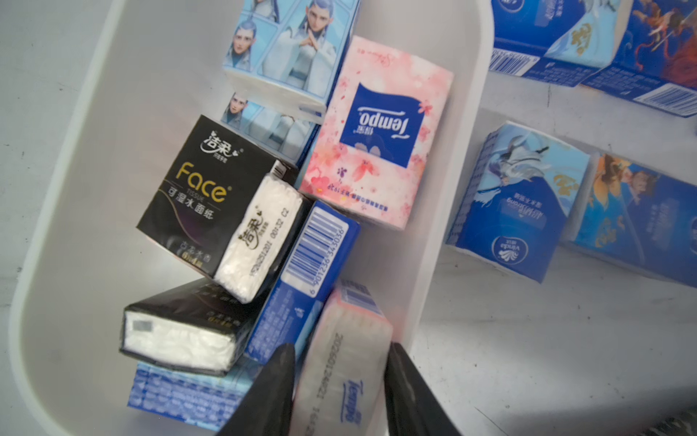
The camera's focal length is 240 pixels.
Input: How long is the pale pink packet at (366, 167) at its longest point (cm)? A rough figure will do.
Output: Around 7 cm long.
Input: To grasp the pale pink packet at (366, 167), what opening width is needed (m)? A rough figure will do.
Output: 0.05 m wide.
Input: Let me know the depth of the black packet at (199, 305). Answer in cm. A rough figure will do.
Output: I'd estimate 11 cm.
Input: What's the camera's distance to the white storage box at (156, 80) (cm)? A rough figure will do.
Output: About 13 cm.
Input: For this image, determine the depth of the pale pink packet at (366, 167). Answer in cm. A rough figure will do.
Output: About 11 cm.
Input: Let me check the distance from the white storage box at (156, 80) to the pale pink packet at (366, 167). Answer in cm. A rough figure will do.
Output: I'd say 12 cm.
